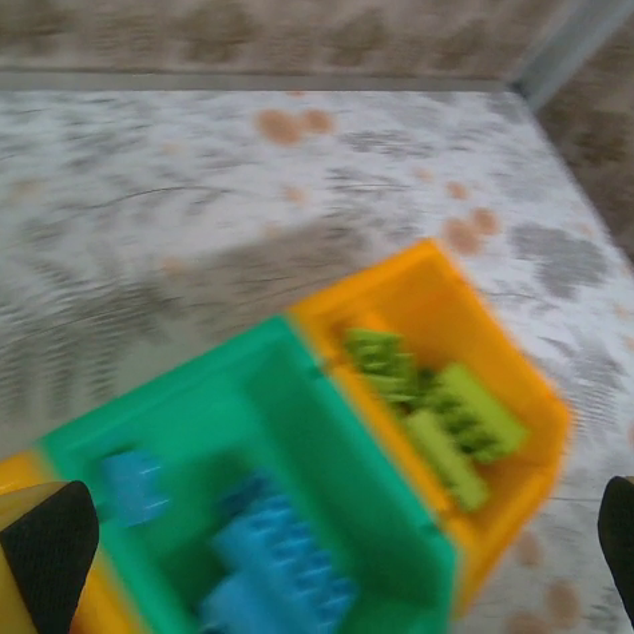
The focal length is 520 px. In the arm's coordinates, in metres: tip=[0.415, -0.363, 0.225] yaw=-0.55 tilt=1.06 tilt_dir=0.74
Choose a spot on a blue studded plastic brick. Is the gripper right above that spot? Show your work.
Blue studded plastic brick: at (131, 472)
Going straight down, the gripper lands at: (168, 581)
Offset right in the image: about -0.027 m
Offset up in the image: about 0.042 m
Image right, in the arm's axes = (cos(yaw), sin(yaw)) = (cos(-0.55), sin(-0.55)) = (0.853, -0.523)
Image up, in the arm's axes = (-sin(yaw), cos(yaw)) = (0.523, 0.853)
Move = offset right * image right + offset up * image up = -0.027 * (0.853, -0.523) + 0.042 * (0.523, 0.853) = (-0.001, 0.050) m
Target = tip + move = (0.415, -0.363) + (-0.001, 0.050) = (0.414, -0.313) m
Length of the move = sqrt((-0.001)^2 + 0.050^2) = 0.050 m
Lined up (within 0.02 m)? 0.050 >= 0.02, so no
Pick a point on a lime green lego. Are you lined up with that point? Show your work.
Lime green lego: at (431, 439)
Going straight down, the gripper lands at: (168, 581)
Offset right in the image: about 0.135 m
Offset up in the image: about 0.076 m
Image right, in the arm's axes = (cos(yaw), sin(yaw)) = (cos(-0.55), sin(-0.55)) = (0.853, -0.523)
Image up, in the arm's axes = (-sin(yaw), cos(yaw)) = (0.523, 0.853)
Move = offset right * image right + offset up * image up = 0.135 * (0.853, -0.523) + 0.076 * (0.523, 0.853) = (0.155, -0.006) m
Target = tip + move = (0.415, -0.363) + (0.155, -0.006) = (0.570, -0.369) m
Length of the move = sqrt(0.155^2 + (-0.006)^2) = 0.155 m
Lined up (within 0.02 m)? 0.155 >= 0.02, so no
